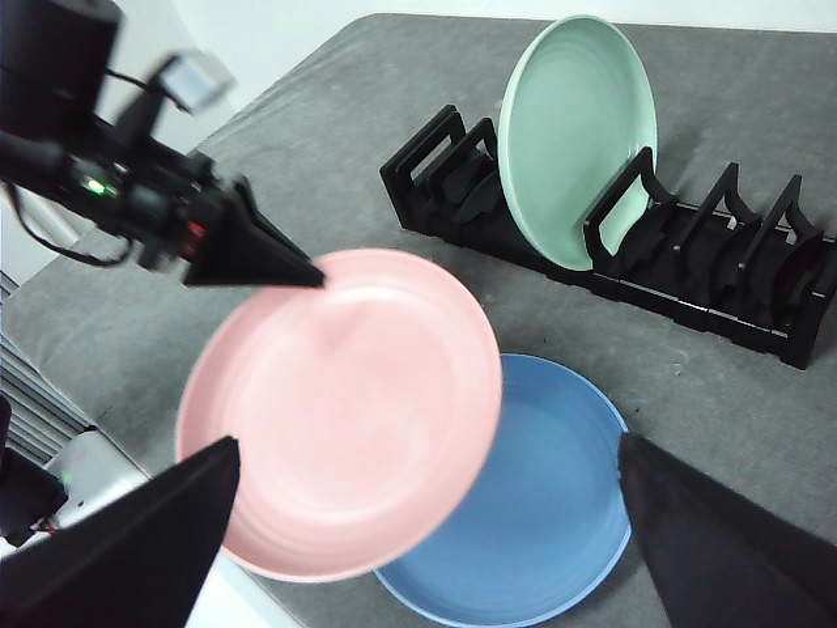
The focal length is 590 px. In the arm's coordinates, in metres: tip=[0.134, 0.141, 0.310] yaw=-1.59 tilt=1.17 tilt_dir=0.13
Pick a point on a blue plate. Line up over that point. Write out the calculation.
Blue plate: at (539, 530)
Going straight down, the gripper lands: below the image
Offset right in the image ≈ -0.019 m
Offset up in the image ≈ 0.107 m
Image right, in the arm's axes = (cos(yaw), sin(yaw)) = (cos(-1.59), sin(-1.59)) = (-0.019, -1.000)
Image up, in the arm's axes = (-sin(yaw), cos(yaw)) = (1.000, -0.019)
Move = offset right × image right + offset up × image up = -0.019 × (-0.019, -1.000) + 0.107 × (1.000, -0.019) = (0.107, 0.017) m
Goal = tip + move = (0.134, 0.141) + (0.107, 0.017) = (0.241, 0.158) m
Distance to move = √(0.107² + 0.017²) = 0.108 m
Lined up to begin with (within 0.02 m)? 0.108 ≥ 0.02, so no
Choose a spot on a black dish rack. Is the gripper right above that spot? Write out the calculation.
Black dish rack: at (739, 275)
Going straight down, the gripper lands: below the image
Offset right in the image ≈ 0.147 m
Offset up in the image ≈ 0.238 m
Image right, in the arm's axes = (cos(yaw), sin(yaw)) = (cos(-1.59), sin(-1.59)) = (-0.019, -1.000)
Image up, in the arm's axes = (-sin(yaw), cos(yaw)) = (1.000, -0.019)
Move = offset right × image right + offset up × image up = 0.147 × (-0.019, -1.000) + 0.238 × (1.000, -0.019) = (0.235, -0.152) m
Goal = tip + move = (0.134, 0.141) + (0.235, -0.152) = (0.369, -0.011) m
Distance to move = √(0.235² + (-0.152)²) = 0.280 m
Lined up (within 0.02 m)? 0.280 ≥ 0.02, so no
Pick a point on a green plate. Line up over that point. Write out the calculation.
Green plate: at (577, 114)
Going straight down, the gripper lands: below the image
Offset right in the image ≈ 0.073 m
Offset up in the image ≈ 0.397 m
Image right, in the arm's axes = (cos(yaw), sin(yaw)) = (cos(-1.59), sin(-1.59)) = (-0.019, -1.000)
Image up, in the arm's axes = (-sin(yaw), cos(yaw)) = (1.000, -0.019)
Move = offset right × image right + offset up × image up = 0.073 × (-0.019, -1.000) + 0.397 × (1.000, -0.019) = (0.396, -0.081) m
Goal = tip + move = (0.134, 0.141) + (0.396, -0.081) = (0.530, 0.060) m
Distance to move = √(0.396² + (-0.081)²) = 0.404 m
Lined up to begin with (within 0.02 m)? 0.404 ≥ 0.02, so no
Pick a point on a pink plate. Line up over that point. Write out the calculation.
Pink plate: at (356, 386)
Going straight down, the gripper lands: below the image
Offset right in the image ≈ -0.106 m
Offset up in the image ≈ 0.162 m
Image right, in the arm's axes = (cos(yaw), sin(yaw)) = (cos(-1.59), sin(-1.59)) = (-0.019, -1.000)
Image up, in the arm's axes = (-sin(yaw), cos(yaw)) = (1.000, -0.019)
Move = offset right × image right + offset up × image up = -0.106 × (-0.019, -1.000) + 0.162 × (1.000, -0.019) = (0.164, 0.103) m
Goal = tip + move = (0.134, 0.141) + (0.164, 0.103) = (0.298, 0.244) m
Distance to move = √(0.164² + 0.103²) = 0.194 m
Lined up to begin with (within 0.02 m)? 0.194 ≥ 0.02, so no
